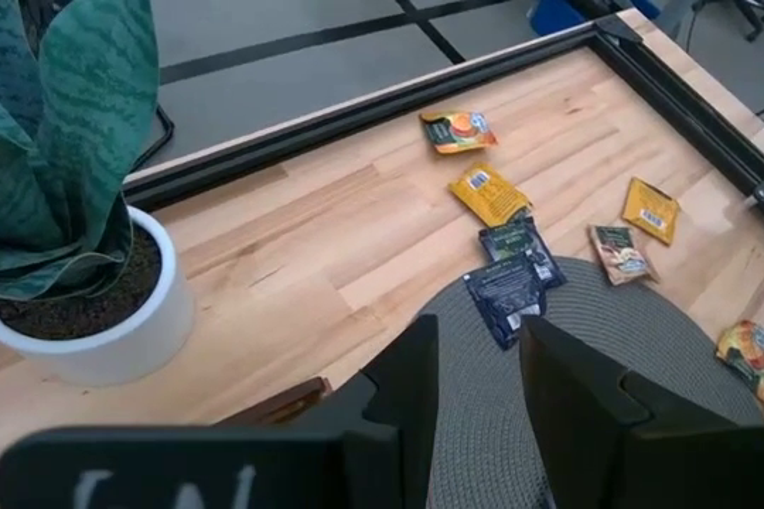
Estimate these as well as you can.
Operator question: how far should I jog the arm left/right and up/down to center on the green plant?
Left 166 mm and up 52 mm

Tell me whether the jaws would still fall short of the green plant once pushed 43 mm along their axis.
Yes

